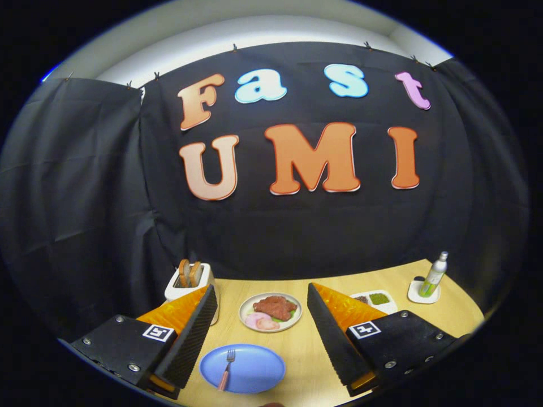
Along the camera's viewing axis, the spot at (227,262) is 34.3 inches out.
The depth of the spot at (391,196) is 25.2 inches.
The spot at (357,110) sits 23.3 inches from the camera.
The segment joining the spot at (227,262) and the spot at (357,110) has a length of 39.1 inches.
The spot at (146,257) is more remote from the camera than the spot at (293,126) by 4.8 inches.
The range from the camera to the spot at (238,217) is 31.1 inches.
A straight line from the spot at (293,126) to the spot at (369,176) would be 14.3 inches long.
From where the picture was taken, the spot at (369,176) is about 25.3 inches away.
